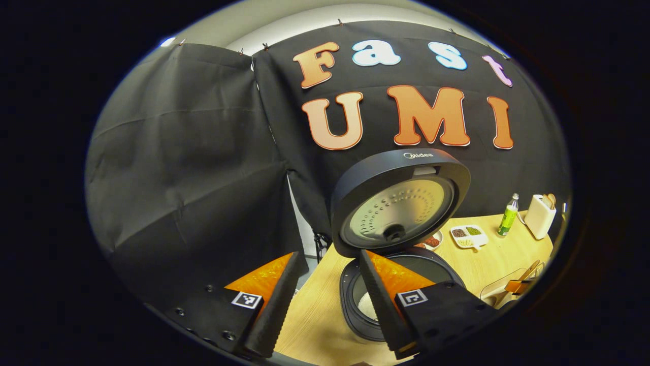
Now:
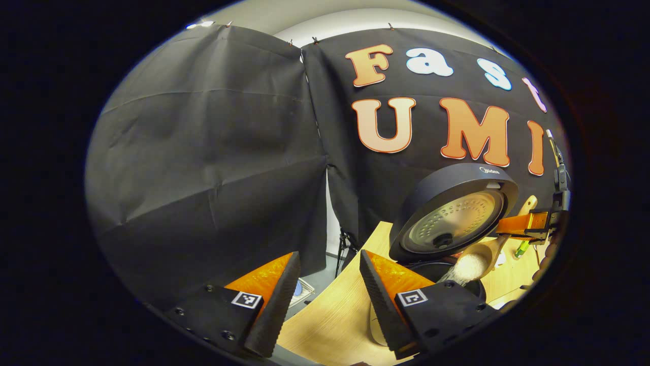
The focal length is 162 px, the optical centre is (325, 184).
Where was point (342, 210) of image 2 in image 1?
[309, 212]
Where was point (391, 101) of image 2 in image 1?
[338, 98]
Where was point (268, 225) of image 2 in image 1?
[238, 237]
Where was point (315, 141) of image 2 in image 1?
[270, 148]
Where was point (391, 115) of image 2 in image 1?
[340, 112]
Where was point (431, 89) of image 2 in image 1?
[378, 80]
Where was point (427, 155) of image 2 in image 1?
[381, 146]
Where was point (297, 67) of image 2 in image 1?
[247, 76]
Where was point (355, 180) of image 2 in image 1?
[317, 181]
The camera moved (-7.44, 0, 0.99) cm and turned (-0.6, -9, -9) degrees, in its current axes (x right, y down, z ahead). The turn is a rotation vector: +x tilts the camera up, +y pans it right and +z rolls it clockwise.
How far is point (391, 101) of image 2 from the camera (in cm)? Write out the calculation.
Match in image 1: (338, 98)
Lens distortion: too large to triangulate
Estimated depth ≈ 63.0 cm
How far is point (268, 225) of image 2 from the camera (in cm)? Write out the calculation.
Match in image 1: (238, 237)
Lens distortion: too large to triangulate
Estimated depth ≈ 65.1 cm
